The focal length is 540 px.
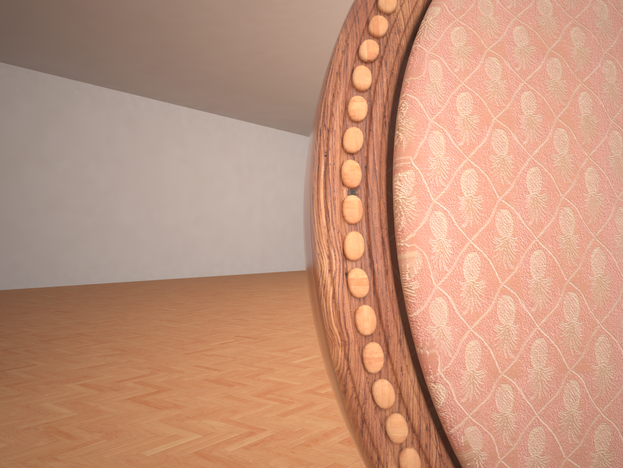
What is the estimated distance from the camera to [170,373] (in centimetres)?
311

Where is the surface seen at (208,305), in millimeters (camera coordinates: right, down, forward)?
(-1265, 801, 6658)

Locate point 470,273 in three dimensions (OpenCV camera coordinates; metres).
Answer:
(0.06, 0.01, 0.20)

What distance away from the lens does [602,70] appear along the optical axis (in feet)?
0.74

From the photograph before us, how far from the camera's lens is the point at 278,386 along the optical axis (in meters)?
2.79

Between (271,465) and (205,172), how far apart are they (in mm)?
11829

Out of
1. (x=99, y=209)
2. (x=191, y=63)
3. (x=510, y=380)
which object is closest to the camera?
(x=510, y=380)

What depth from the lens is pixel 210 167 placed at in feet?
43.4

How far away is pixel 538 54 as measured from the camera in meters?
0.22

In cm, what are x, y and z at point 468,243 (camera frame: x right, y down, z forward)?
(6, 0, 20)

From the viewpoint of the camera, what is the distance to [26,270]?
980 cm

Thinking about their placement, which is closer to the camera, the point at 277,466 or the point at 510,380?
the point at 510,380

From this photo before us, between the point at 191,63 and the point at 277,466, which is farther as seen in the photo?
the point at 191,63

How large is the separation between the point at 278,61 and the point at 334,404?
8173mm

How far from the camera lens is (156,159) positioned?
1200cm

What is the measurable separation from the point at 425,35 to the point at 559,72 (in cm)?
6

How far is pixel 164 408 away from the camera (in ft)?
7.97

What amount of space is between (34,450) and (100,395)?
0.72 m

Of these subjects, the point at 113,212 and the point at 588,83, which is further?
the point at 113,212

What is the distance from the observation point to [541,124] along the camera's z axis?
0.70ft

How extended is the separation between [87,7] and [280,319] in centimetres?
523

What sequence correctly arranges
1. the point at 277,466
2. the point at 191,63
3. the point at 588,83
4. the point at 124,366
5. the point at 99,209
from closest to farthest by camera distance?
the point at 588,83 → the point at 277,466 → the point at 124,366 → the point at 191,63 → the point at 99,209

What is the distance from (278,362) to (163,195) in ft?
31.1
